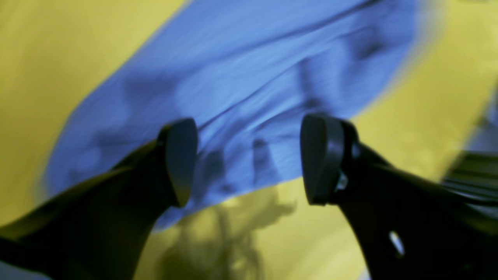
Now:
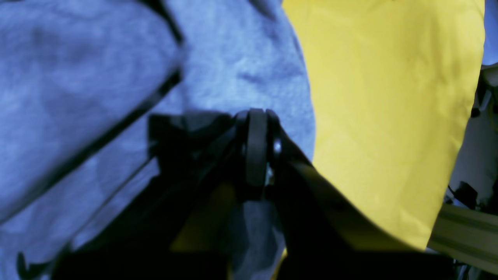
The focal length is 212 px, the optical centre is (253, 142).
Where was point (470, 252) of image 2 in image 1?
[485, 173]
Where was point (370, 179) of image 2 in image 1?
[426, 91]
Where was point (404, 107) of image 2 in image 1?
[456, 59]
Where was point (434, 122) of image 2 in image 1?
[475, 75]
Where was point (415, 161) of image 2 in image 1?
[456, 93]
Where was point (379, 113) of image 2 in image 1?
[439, 57]
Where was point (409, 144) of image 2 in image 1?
[455, 81]
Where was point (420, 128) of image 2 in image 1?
[464, 75]
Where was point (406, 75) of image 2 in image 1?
[462, 40]
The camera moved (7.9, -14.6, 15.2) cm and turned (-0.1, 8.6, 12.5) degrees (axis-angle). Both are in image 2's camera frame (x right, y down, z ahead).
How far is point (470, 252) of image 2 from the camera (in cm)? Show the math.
Match in image 1: (485, 173)
Lens distortion: too large to triangulate
Estimated depth ~ 22.2 cm
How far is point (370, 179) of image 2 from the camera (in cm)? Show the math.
Match in image 1: (426, 91)
Lens distortion: small
Without the rotation = (426, 91) rotated by (0.1, -8.6, -12.5) degrees = (366, 66)
Disparity in y = 66 - 179 = -113 px
Pixels from centre = 66 - 142 = -76 px
Depth = (focal length * move down - pixels from centre * move ahead) / disparity = (212 * (-14.6) - (-76) * 15.2) / (-113) = (-3095.2 - (-1155.2)) / (-113) = -1940 / (-113) = 17.2 cm
